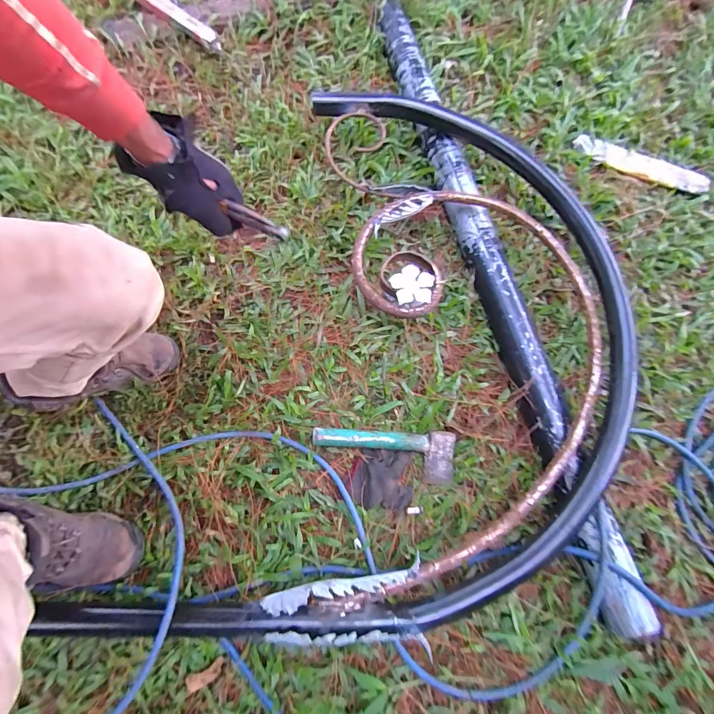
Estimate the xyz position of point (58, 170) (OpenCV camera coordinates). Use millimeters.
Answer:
(-624, -389, 823)

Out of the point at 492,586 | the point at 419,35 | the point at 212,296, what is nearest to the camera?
the point at 492,586

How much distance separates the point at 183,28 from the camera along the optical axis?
94.2 centimetres

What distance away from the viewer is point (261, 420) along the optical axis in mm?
735

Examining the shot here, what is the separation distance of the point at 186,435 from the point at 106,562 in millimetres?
223

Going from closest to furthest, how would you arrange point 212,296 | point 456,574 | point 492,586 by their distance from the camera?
point 492,586
point 456,574
point 212,296

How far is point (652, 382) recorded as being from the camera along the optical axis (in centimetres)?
74.5

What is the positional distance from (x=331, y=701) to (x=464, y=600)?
26.2 centimetres

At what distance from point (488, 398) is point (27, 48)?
73.0 cm

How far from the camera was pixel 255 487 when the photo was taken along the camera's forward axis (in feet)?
2.314

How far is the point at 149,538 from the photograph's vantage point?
0.672 metres

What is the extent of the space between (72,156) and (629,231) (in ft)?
4.009

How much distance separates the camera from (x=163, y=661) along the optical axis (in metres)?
0.616

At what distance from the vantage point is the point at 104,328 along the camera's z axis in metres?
0.419

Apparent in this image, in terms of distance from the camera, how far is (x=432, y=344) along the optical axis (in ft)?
2.563

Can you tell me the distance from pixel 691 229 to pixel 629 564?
69.7 cm

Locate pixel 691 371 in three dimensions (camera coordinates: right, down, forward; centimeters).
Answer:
(65.0, 2.8, 75.5)

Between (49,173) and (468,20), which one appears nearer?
(49,173)

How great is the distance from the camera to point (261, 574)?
65.4 centimetres

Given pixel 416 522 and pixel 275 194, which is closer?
pixel 416 522

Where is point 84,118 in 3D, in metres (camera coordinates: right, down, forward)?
(-0.258, -0.225, 0.372)

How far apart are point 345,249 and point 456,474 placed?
50.1 centimetres

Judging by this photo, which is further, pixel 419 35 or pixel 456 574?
pixel 419 35
